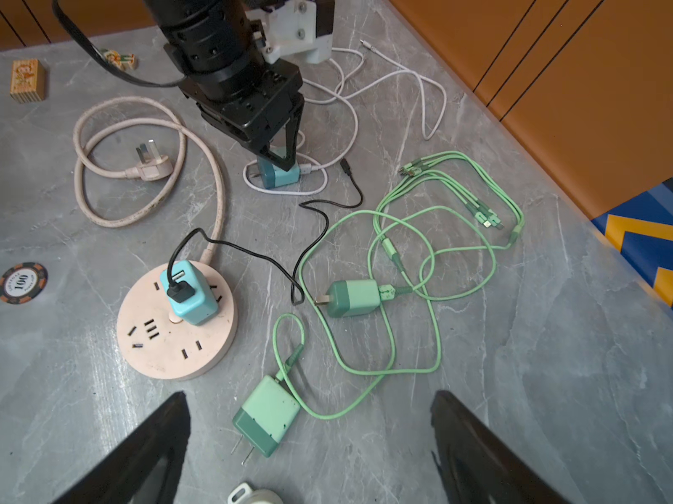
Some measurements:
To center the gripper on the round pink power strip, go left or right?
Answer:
left
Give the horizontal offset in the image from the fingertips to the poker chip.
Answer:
left: 28.4 centimetres
